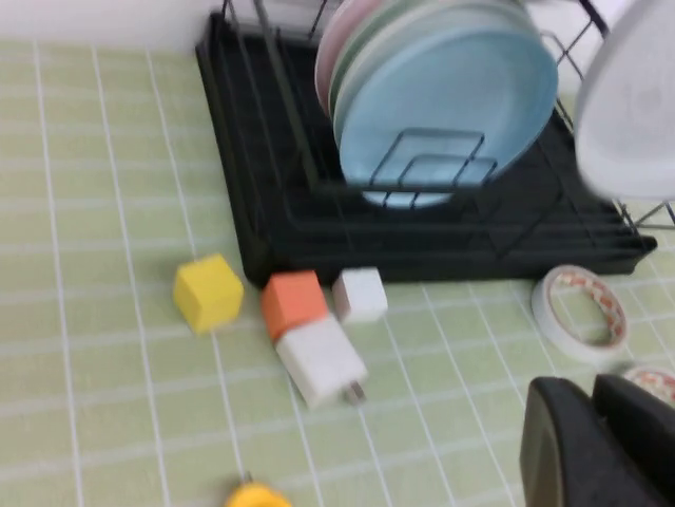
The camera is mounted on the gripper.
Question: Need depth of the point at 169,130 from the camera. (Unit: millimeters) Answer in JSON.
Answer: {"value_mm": 569}

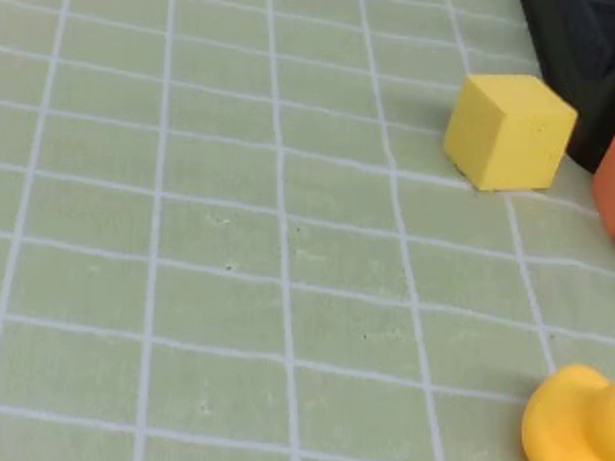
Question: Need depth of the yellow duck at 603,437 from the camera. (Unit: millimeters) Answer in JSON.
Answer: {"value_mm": 376}

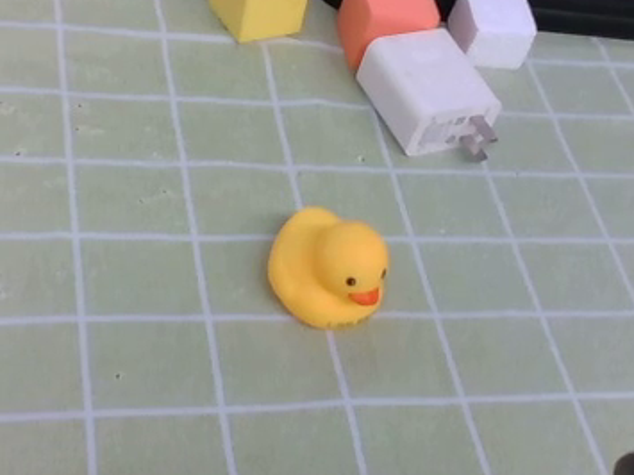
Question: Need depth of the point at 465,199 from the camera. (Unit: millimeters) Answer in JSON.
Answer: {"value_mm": 493}

